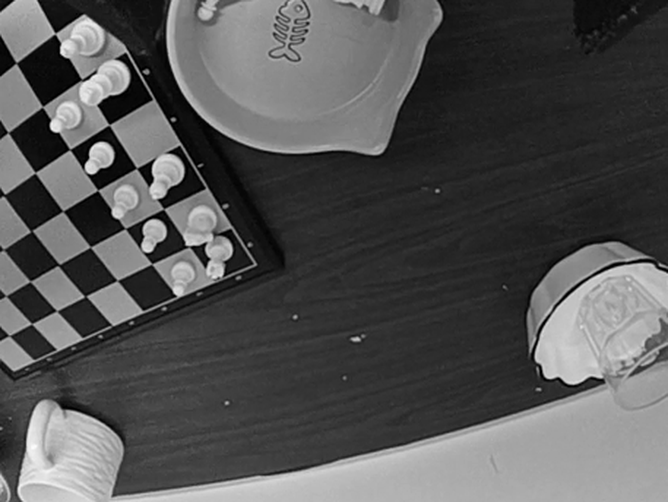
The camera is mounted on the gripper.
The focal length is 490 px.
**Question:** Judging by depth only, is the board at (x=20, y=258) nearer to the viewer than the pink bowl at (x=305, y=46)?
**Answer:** no

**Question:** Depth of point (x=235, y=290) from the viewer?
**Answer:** about 33.9cm

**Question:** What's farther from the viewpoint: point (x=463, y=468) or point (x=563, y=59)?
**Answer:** point (x=463, y=468)

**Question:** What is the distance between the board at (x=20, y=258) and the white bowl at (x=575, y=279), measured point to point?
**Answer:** about 40.4cm

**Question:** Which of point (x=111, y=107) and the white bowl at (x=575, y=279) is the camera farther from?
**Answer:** the white bowl at (x=575, y=279)

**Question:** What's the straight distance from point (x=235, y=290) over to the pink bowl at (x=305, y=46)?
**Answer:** about 17.1cm

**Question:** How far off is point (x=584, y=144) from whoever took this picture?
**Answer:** about 30.8cm

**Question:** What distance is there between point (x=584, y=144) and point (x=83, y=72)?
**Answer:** about 32.2cm

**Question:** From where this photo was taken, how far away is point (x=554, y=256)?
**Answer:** about 36.4cm

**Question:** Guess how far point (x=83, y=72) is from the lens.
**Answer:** about 24.1cm

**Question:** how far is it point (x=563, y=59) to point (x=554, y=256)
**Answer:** about 16.0cm

